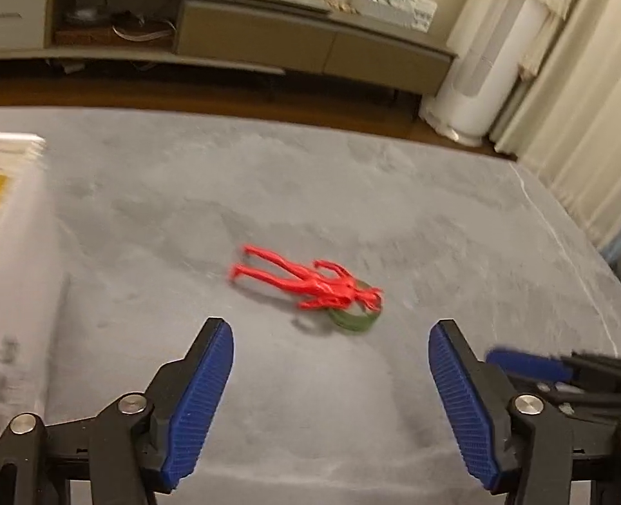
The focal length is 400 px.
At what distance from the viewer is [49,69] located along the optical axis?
124.0 centimetres

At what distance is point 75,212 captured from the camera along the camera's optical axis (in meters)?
0.307

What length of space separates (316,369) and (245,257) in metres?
0.114

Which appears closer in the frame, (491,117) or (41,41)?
(41,41)

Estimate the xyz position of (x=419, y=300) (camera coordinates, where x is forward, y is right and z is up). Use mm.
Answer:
(359, 101, -45)

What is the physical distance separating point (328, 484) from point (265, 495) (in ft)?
0.135

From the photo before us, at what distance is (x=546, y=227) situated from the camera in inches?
21.49

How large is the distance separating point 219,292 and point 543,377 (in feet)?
0.792

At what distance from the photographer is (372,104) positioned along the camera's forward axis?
176.4 centimetres

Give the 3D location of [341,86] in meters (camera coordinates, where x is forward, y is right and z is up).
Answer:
(1.791, 0.143, 0.796)

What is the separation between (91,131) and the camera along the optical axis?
1.265 ft

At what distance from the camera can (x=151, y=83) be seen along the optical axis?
53.37 inches

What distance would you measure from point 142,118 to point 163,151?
7.4 cm

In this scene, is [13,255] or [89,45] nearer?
[13,255]

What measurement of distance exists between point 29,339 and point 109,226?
0.488 ft

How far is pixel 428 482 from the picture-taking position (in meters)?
0.237

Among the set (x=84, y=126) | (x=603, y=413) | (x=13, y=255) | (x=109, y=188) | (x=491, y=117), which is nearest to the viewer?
(x=603, y=413)

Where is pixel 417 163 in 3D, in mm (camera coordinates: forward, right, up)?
(548, 155, 127)

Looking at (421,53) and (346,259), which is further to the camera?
(421,53)

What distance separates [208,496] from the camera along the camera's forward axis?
198 mm

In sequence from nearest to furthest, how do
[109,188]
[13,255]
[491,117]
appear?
[13,255], [109,188], [491,117]

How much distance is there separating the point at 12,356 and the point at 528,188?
0.737 meters

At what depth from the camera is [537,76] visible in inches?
60.93
